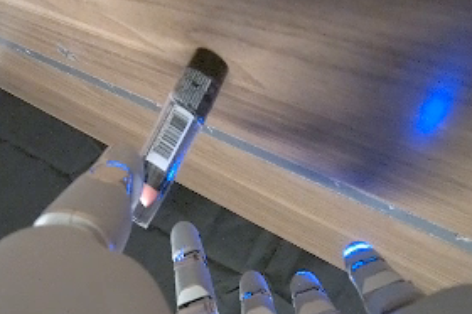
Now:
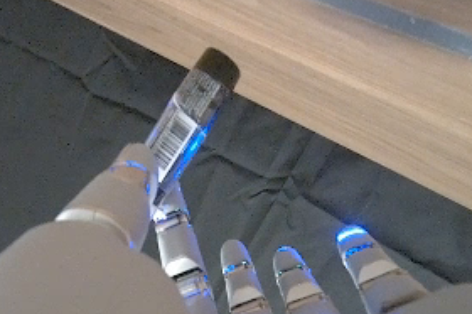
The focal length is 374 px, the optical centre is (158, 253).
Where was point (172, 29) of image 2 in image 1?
hidden
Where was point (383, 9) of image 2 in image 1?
[312, 172]
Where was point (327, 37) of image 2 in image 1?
[273, 181]
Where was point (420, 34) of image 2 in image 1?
[346, 194]
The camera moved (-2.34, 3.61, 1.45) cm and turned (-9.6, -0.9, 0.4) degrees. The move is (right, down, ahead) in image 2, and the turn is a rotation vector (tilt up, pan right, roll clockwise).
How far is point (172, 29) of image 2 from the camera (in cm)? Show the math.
Match in image 1: hidden, so can't triangulate
Depth by eye: about 40.0 cm
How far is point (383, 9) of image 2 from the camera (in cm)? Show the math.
Match in image 1: (312, 172)
Lens distortion: small, but non-square pixels can throw off triangulation
Depth by eye: about 19.4 cm
